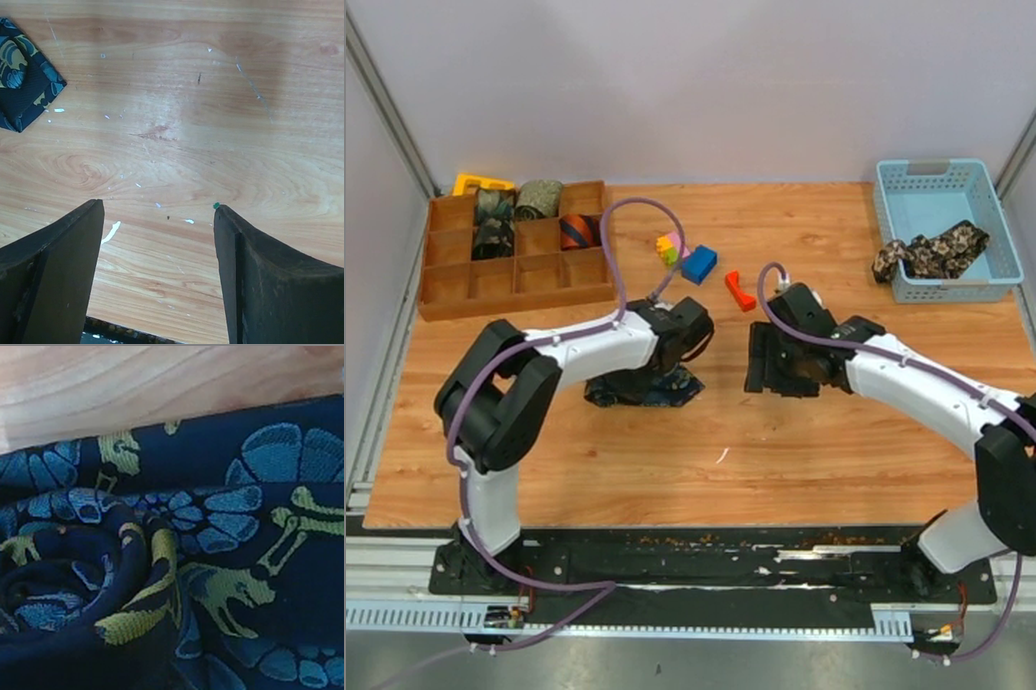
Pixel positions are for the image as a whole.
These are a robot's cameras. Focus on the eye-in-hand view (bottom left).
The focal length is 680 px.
Which lies at a shorter distance from the camera: the point at (46, 440) or the point at (282, 374)? -> The point at (282, 374)
Looking at this photo, what's the depth of the point at (35, 617)? -> 0.118 m
Which is the more faraway one, the point at (316, 350) or the point at (208, 669)? -> The point at (208, 669)
Work out how far the point at (35, 617) is from the point at (46, 440). -> 0.053 m
Less than 0.2 m from the camera: is that where the point at (287, 443) is? Reply YES or NO. -> YES
